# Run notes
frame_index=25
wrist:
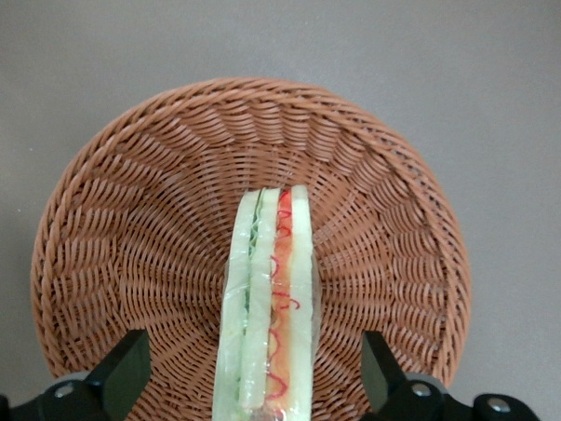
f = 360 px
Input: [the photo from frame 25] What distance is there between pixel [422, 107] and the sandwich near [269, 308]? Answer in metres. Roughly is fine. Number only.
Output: 0.19
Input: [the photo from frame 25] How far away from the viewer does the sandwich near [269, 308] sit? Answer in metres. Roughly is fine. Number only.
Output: 0.20
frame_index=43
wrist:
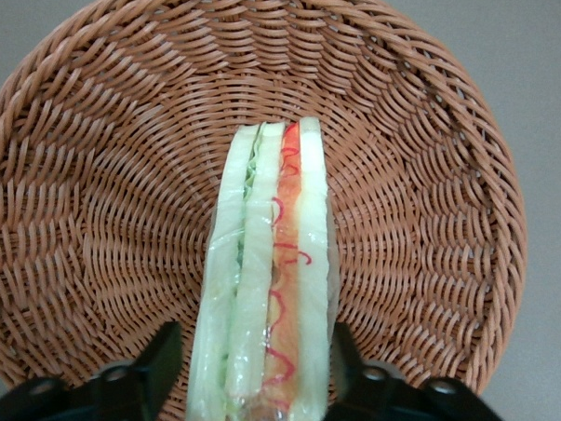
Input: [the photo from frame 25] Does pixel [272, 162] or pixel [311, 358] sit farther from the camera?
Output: pixel [272, 162]
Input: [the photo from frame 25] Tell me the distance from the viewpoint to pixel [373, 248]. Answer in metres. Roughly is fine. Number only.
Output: 0.27
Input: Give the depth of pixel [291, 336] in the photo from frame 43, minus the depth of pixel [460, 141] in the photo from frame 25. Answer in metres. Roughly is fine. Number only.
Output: -0.15
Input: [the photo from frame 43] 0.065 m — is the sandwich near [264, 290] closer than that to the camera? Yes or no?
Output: No
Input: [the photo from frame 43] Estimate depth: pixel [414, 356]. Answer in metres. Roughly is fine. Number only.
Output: 0.21
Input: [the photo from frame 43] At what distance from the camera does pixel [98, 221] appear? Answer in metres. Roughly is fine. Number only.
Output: 0.23
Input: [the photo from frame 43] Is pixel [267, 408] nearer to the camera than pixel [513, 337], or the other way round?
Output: pixel [267, 408]
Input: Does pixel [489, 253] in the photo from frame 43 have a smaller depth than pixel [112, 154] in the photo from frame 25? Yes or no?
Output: Yes
